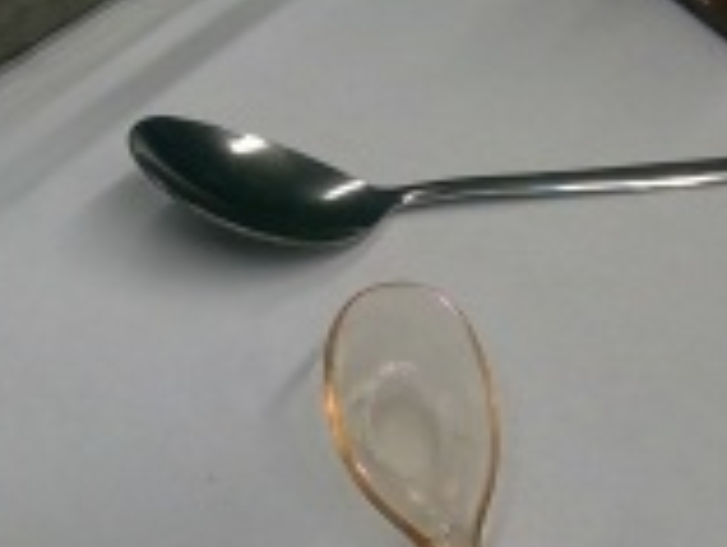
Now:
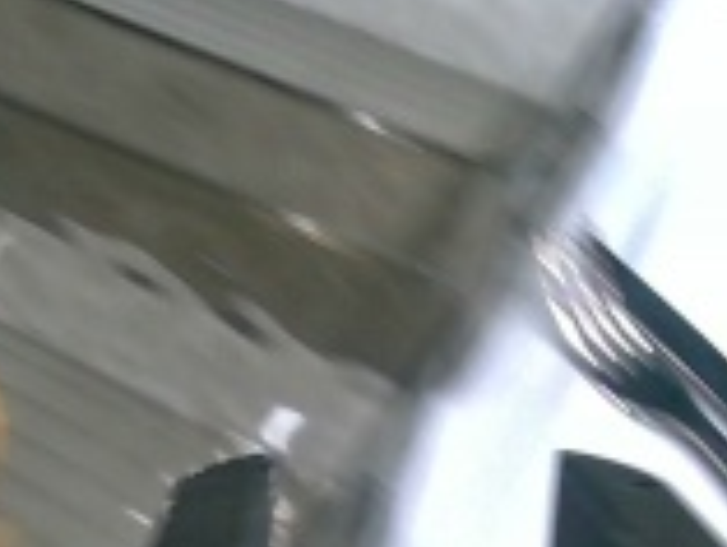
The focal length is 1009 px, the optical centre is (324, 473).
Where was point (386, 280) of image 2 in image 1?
out of view
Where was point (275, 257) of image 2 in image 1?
out of view
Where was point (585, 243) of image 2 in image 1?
out of view
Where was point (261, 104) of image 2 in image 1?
out of view
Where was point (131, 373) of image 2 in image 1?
out of view
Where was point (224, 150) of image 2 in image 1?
out of view
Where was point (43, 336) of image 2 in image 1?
out of view
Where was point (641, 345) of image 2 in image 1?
out of view
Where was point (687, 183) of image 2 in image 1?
out of view
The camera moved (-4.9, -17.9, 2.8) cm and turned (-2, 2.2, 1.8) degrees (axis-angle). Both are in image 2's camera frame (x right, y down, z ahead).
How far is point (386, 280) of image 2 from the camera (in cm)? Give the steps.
Match in image 1: out of view, so can't triangulate
Depth ≈ 19.1 cm
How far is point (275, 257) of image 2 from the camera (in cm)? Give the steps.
Match in image 1: out of view, so can't triangulate
Depth ≈ 20.3 cm
